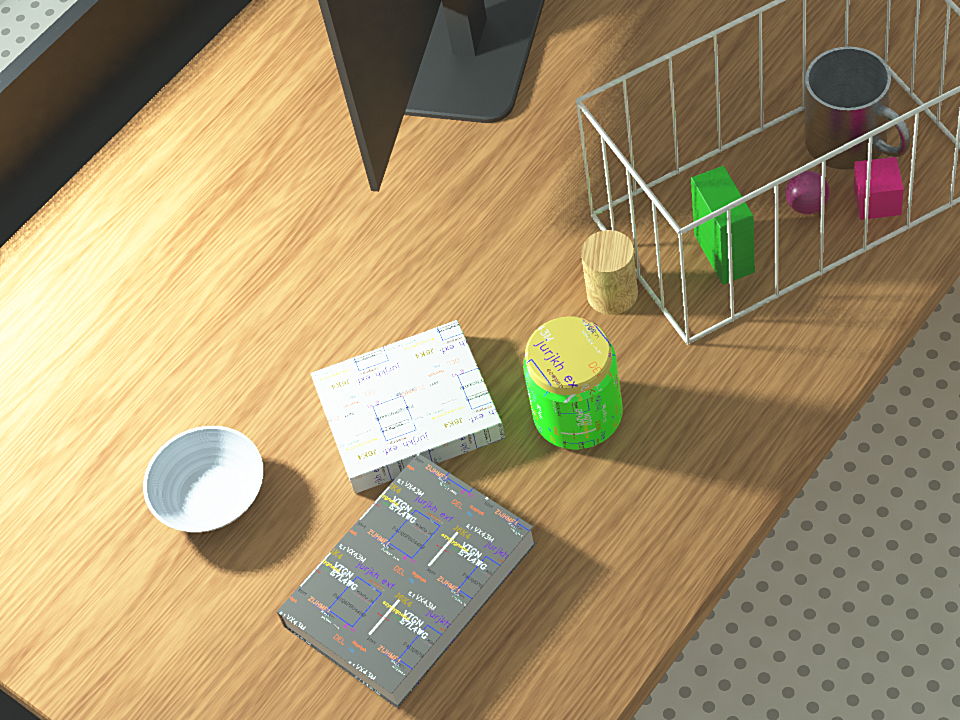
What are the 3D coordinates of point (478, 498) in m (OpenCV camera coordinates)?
(-0.001, 0.125, 1.775)

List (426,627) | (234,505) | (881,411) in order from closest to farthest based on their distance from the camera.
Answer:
(426,627), (234,505), (881,411)

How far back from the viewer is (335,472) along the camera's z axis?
1.85 meters

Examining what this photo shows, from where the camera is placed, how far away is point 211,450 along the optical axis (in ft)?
6.11

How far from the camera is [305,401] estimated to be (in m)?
1.90

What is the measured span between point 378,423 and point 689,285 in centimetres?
33.4

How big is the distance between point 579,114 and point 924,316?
38.1cm

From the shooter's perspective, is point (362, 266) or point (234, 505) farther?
point (362, 266)

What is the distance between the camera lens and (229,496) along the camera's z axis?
1.84m

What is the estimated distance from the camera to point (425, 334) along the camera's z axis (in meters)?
1.89

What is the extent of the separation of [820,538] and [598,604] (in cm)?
110.5

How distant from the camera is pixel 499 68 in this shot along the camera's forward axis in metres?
2.09

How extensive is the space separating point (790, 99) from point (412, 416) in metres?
0.53

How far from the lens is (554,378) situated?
1745 millimetres

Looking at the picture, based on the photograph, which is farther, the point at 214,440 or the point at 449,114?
the point at 449,114

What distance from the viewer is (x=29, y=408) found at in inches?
76.10

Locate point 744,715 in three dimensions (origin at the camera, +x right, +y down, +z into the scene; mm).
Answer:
(354, 476, 2643)
